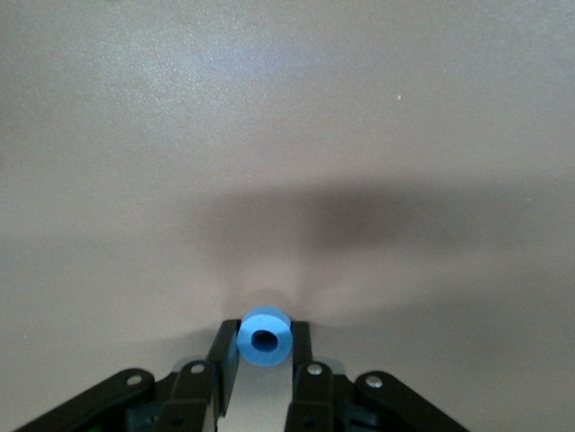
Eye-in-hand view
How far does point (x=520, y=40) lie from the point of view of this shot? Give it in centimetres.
It's roughly 12.9 cm from the lens.
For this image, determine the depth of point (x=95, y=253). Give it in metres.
I'd say 0.150 m.
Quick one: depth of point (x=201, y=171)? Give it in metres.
Roughly 0.142 m from the viewpoint.
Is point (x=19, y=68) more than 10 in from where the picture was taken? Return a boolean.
False
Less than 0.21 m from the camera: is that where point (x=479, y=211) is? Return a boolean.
True
